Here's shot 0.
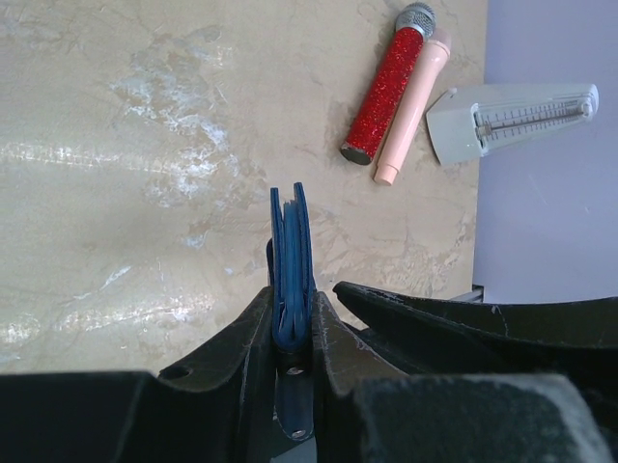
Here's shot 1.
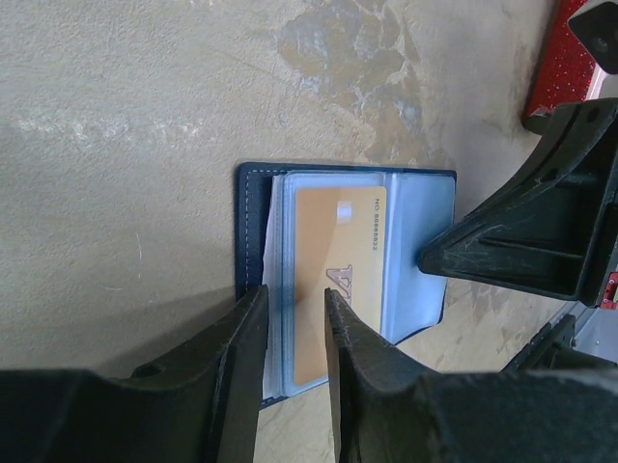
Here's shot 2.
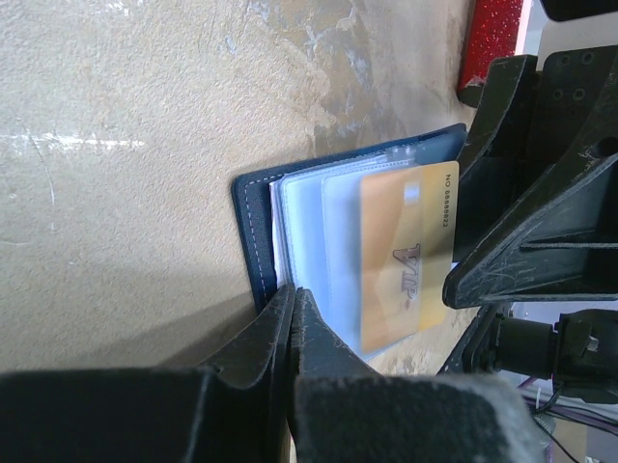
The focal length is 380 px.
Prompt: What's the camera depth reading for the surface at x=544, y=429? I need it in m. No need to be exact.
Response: Close to 0.69 m.

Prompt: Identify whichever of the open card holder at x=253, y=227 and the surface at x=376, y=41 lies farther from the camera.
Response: The surface at x=376, y=41 is farther.

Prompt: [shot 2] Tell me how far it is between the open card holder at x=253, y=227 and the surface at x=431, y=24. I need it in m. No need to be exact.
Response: I get 0.23 m.

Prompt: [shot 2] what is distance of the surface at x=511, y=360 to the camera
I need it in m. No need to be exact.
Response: Depth: 0.42 m.

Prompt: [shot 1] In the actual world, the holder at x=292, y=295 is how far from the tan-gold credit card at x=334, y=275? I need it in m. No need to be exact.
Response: About 0.02 m, straight-line.

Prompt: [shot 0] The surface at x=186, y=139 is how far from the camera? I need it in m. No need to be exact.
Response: It's about 0.33 m away.

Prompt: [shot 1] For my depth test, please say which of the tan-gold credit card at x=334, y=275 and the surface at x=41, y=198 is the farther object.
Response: The tan-gold credit card at x=334, y=275, it's more distant.

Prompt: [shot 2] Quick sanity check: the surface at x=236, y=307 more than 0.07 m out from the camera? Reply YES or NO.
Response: YES

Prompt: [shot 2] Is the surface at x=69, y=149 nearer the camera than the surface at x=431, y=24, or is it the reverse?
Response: The surface at x=69, y=149 is in front.

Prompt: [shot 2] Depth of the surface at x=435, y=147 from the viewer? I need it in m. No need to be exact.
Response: Looks like 0.18 m.

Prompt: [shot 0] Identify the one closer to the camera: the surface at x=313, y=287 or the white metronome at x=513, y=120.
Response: The surface at x=313, y=287 is the nearer one.

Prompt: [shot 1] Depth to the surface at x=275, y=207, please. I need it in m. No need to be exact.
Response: The camera is 0.14 m from the surface at x=275, y=207.

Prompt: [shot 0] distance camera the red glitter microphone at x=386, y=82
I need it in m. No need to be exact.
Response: It's roughly 0.46 m from the lens.

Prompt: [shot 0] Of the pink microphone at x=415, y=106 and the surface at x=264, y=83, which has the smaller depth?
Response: The surface at x=264, y=83.

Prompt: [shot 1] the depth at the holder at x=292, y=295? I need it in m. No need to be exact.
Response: It's roughly 0.15 m from the lens.

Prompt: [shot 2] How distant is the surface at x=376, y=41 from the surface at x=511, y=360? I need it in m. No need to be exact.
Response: Around 0.38 m.

